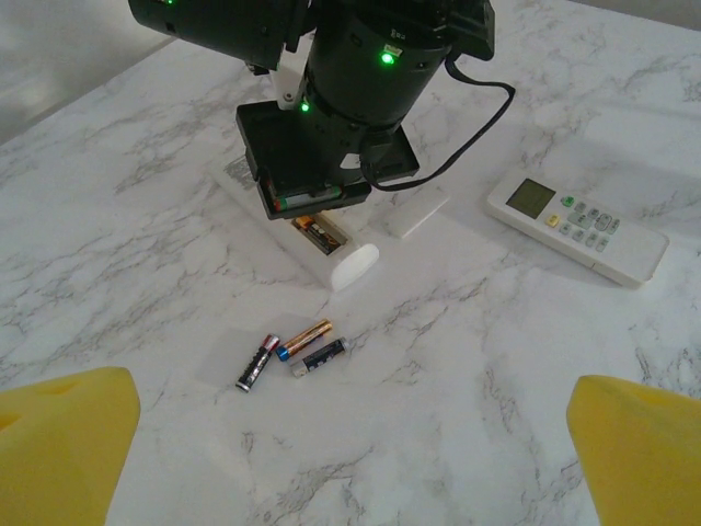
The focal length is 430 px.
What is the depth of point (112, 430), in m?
0.087
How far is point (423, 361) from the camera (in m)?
0.293
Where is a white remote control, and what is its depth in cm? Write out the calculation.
Location: (621, 249)
Edge pixels: (497, 186), (656, 266)
Apparent size = √((656 - 497)² + (266 - 186)²) = 178 px
True size ≈ 12.9 cm
Distance = focal length · true size / apparent size = 430 · 12.9 / 178 = 31.2 cm
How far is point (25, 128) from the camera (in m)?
0.474
